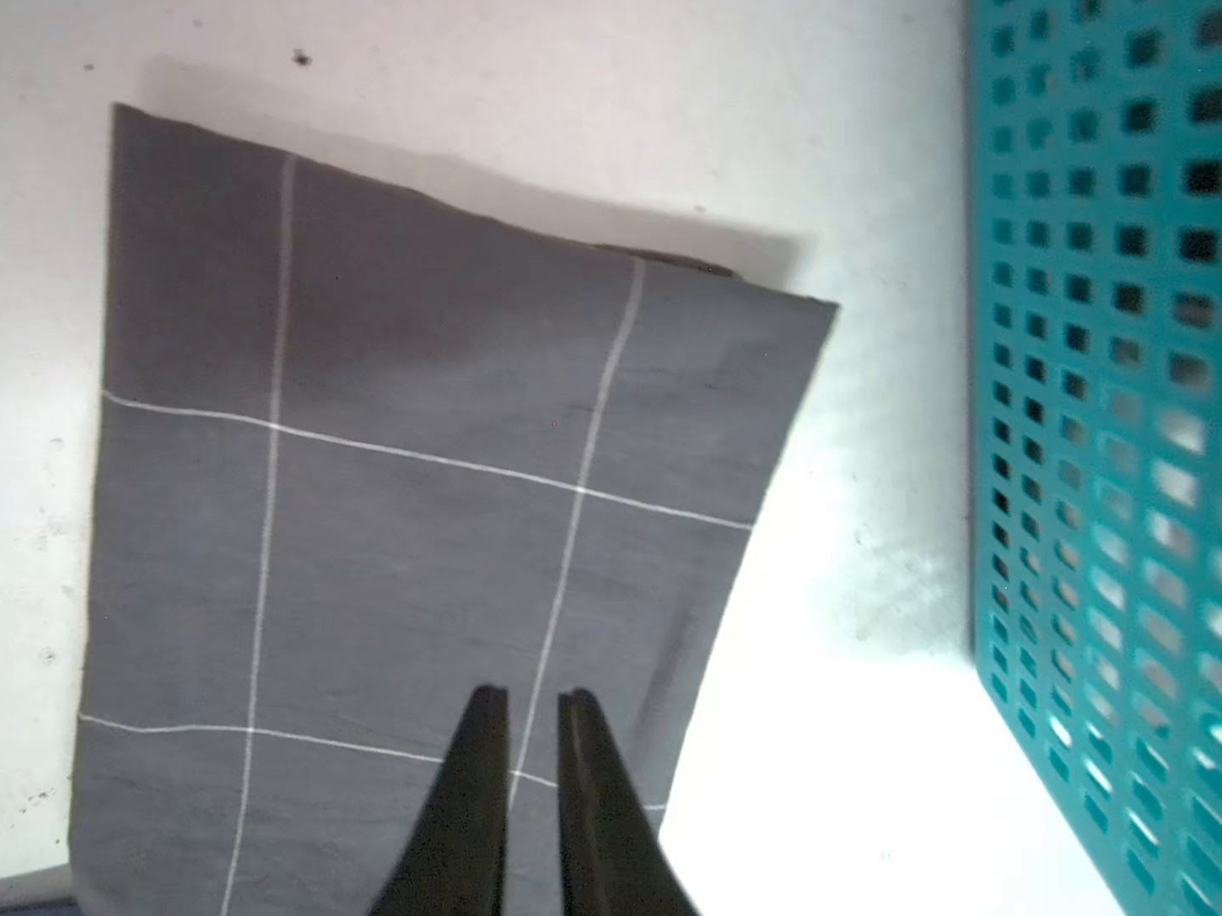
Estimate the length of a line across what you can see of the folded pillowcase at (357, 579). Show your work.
Physical span: about 19.9 cm
Edge pixels: (93, 506), (702, 676)
Span in pixels = sqrt((702 - 93)^2 + (676 - 506)^2) = 632 px
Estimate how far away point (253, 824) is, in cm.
19.6
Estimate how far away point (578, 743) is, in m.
0.079
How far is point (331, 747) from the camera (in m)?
0.187
